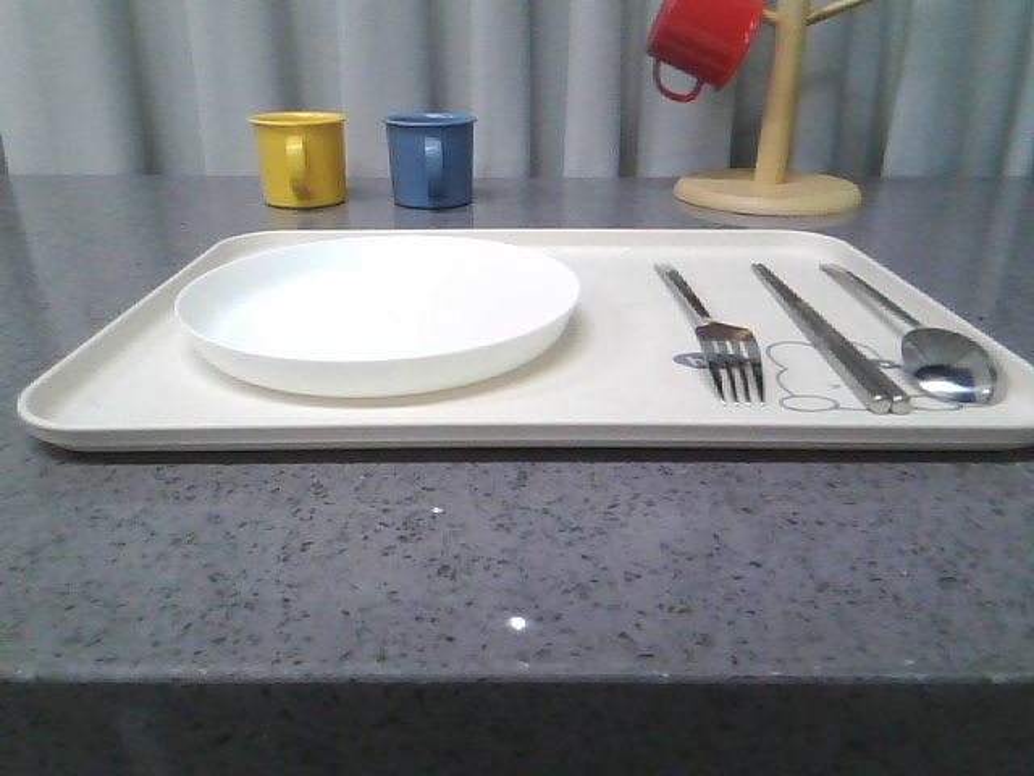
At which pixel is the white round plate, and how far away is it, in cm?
(260, 306), 40.8 cm
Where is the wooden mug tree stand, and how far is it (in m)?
(769, 191), 0.662 m
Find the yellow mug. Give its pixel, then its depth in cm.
(301, 152), 60.6 cm
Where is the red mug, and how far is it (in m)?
(708, 39), 0.605 m
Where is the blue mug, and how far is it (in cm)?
(432, 151), 60.5 cm
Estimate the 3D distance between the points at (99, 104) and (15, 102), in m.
0.084
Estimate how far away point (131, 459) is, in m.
0.271
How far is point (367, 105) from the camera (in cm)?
74.4
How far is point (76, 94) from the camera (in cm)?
74.4
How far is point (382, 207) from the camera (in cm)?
78.1
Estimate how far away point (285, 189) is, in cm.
62.6
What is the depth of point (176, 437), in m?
0.265
